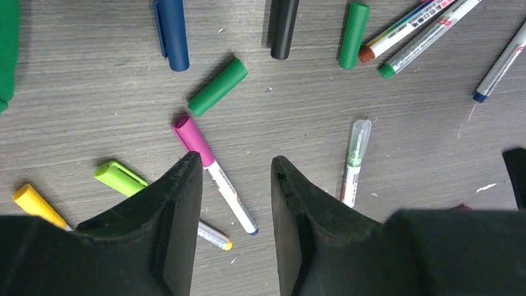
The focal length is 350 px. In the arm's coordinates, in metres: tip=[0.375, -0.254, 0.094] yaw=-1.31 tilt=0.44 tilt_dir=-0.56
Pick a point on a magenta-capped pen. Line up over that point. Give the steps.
Magenta-capped pen: pixel (184, 127)
Spot straight below the gripper: (195, 81)
Error right in the image: about -0.011 m
Error up in the image: about -0.024 m
Image right, in the arm's axes = (cos(yaw), sin(yaw)) = (cos(-1.31), sin(-1.31)) = (0.258, -0.966)
Image up, in the arm's axes = (-sin(yaw), cos(yaw)) = (0.966, 0.258)
Move = error right * image right + error up * image up = -0.011 * (0.258, -0.966) + (-0.024) * (0.966, 0.258) = (-0.026, 0.004) m
Goal = tip + move = (0.375, -0.254) + (-0.026, 0.004) = (0.349, -0.250) m
Distance to move = sqrt((-0.026)^2 + 0.004^2) = 0.026 m
Lined up before the move (within 0.02 m)? 0.026 >= 0.02, so no
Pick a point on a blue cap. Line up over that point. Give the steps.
Blue cap: pixel (168, 5)
Spot straight below the gripper: (195, 81)
Error right in the image: about -0.013 m
Error up in the image: about 0.050 m
Image right, in the arm's axes = (cos(yaw), sin(yaw)) = (cos(-1.31), sin(-1.31)) = (0.258, -0.966)
Image up, in the arm's axes = (-sin(yaw), cos(yaw)) = (0.966, 0.258)
Move = error right * image right + error up * image up = -0.013 * (0.258, -0.966) + 0.050 * (0.966, 0.258) = (0.045, 0.025) m
Goal = tip + move = (0.375, -0.254) + (0.045, 0.025) = (0.420, -0.229) m
Distance to move = sqrt(0.045^2 + 0.025^2) = 0.051 m
Lined up before the move (within 0.02 m)? 0.051 >= 0.02, so no
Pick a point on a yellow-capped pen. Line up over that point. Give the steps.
Yellow-capped pen: pixel (32, 202)
Spot straight below the gripper: (195, 81)
Error right in the image: about -0.107 m
Error up in the image: about -0.063 m
Image right, in the arm's axes = (cos(yaw), sin(yaw)) = (cos(-1.31), sin(-1.31)) = (0.258, -0.966)
Image up, in the arm's axes = (-sin(yaw), cos(yaw)) = (0.966, 0.258)
Move = error right * image right + error up * image up = -0.107 * (0.258, -0.966) + (-0.063) * (0.966, 0.258) = (-0.088, 0.087) m
Goal = tip + move = (0.375, -0.254) + (-0.088, 0.087) = (0.287, -0.167) m
Distance to move = sqrt((-0.088)^2 + 0.087^2) = 0.124 m
Lined up before the move (within 0.02 m)? 0.124 >= 0.02, so no
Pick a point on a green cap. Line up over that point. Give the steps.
Green cap: pixel (358, 10)
Spot straight below the gripper: (195, 81)
Error right in the image: about 0.096 m
Error up in the image: about 0.039 m
Image right, in the arm's axes = (cos(yaw), sin(yaw)) = (cos(-1.31), sin(-1.31)) = (0.258, -0.966)
Image up, in the arm's axes = (-sin(yaw), cos(yaw)) = (0.966, 0.258)
Move = error right * image right + error up * image up = 0.096 * (0.258, -0.966) + 0.039 * (0.966, 0.258) = (0.062, -0.083) m
Goal = tip + move = (0.375, -0.254) + (0.062, -0.083) = (0.437, -0.337) m
Distance to move = sqrt(0.062^2 + (-0.083)^2) = 0.104 m
Lined up before the move (within 0.02 m)? 0.104 >= 0.02, so no
